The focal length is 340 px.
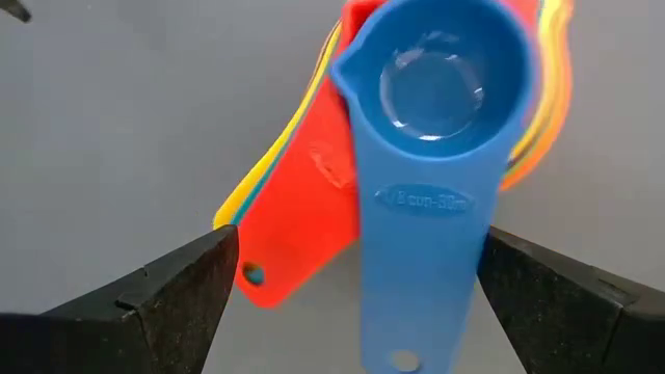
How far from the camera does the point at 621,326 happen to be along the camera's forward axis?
0.199ft

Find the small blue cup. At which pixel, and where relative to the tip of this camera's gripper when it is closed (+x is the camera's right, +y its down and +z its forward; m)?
(436, 83), offset (0.019, -0.049, -0.014)

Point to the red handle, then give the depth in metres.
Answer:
(302, 222), 0.101 metres

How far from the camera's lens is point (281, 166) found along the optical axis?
0.097 metres

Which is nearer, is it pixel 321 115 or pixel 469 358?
pixel 321 115

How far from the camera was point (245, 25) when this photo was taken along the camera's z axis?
0.159 meters

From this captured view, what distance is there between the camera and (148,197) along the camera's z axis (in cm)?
18.2

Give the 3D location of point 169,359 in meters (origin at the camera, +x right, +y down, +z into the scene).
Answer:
(-0.033, 0.034, 0.069)

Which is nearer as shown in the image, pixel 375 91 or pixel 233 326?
pixel 375 91

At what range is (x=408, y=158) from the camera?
89mm

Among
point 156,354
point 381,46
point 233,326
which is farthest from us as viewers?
point 233,326

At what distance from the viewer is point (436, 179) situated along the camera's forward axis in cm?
9.0

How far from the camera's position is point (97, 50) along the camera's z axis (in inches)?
7.34

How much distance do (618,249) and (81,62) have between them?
272mm

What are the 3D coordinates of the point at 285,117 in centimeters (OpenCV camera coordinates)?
(-2.2, -3.5, 16.2)

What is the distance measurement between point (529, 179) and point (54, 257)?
246 mm

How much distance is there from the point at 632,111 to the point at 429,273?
104 mm

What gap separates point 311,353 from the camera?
16.0 centimetres

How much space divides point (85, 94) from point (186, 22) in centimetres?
7.7
